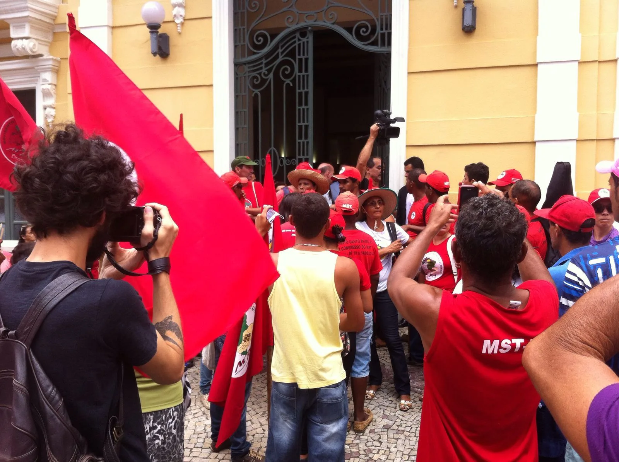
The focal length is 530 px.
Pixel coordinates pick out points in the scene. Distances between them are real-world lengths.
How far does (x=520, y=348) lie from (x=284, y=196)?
3.91 meters

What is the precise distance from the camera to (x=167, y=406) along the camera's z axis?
7.93 feet

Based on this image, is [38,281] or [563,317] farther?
[38,281]

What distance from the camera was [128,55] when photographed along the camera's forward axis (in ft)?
26.2

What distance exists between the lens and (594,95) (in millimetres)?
6266

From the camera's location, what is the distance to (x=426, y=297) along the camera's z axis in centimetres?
195

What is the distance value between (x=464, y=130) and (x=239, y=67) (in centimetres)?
339

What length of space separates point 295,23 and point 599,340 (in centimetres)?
760

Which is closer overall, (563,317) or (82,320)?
(563,317)

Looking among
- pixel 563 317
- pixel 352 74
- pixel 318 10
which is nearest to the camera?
pixel 563 317

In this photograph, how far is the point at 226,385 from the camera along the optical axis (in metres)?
3.54

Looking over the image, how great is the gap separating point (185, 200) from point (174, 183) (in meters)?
0.09

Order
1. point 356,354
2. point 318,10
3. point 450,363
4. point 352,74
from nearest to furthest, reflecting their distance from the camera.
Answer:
point 450,363 < point 356,354 < point 318,10 < point 352,74

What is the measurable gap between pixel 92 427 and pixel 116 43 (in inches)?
306

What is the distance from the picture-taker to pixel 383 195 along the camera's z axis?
501 cm

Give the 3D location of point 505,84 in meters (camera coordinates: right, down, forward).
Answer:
(2.43, -1.83, 6.57)

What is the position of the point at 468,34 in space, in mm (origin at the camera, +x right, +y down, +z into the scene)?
(1995, -2473, 6645)

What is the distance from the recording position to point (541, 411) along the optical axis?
2805mm

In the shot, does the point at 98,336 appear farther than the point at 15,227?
No

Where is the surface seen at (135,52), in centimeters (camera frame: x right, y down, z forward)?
(-261, -268, 794)

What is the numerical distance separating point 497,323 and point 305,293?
124cm

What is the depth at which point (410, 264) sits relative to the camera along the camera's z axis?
84.3 inches

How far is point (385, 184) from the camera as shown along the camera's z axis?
23.8ft
